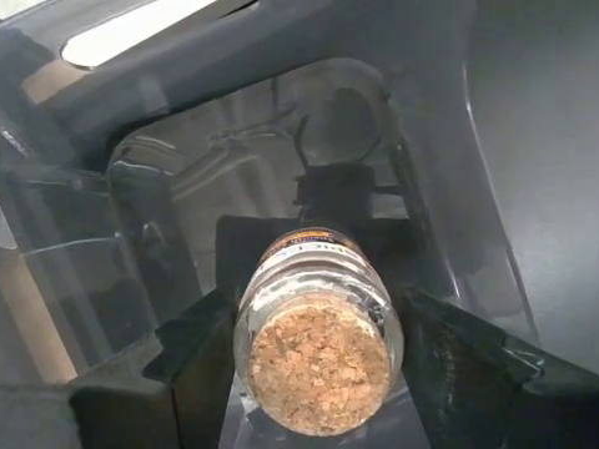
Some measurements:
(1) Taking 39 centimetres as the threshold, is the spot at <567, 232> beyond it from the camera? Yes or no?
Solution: No
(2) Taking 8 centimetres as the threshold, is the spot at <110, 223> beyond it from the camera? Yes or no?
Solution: Yes
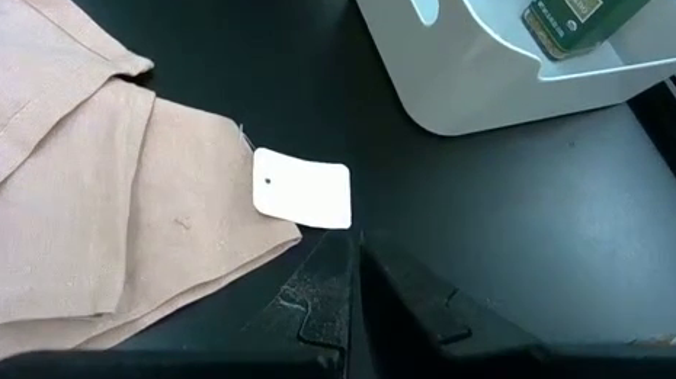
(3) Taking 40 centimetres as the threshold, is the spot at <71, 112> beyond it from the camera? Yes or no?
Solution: No
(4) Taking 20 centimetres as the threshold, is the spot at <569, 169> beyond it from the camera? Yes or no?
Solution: Yes
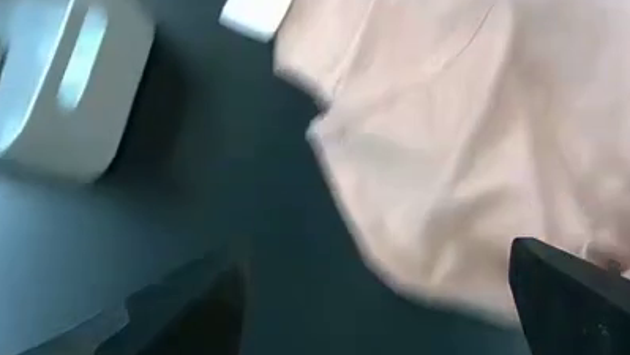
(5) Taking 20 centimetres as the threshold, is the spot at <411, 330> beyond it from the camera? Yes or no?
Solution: Yes
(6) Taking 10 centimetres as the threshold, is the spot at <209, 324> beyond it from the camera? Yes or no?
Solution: No
